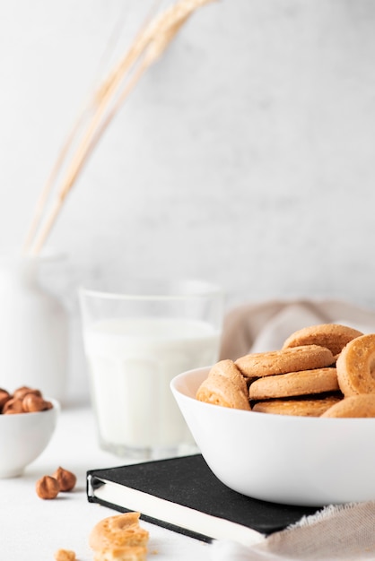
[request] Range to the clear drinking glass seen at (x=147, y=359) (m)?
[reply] It's about 0.863 meters away.
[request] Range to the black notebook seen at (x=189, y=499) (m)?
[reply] It's about 0.689 meters away.
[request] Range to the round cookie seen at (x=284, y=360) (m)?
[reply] It's about 0.674 meters away.
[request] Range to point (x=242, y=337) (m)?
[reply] It's about 1.025 meters away.
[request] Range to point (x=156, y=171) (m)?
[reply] It's about 1.101 meters away.
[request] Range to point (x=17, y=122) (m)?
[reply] It's about 1.102 meters away.
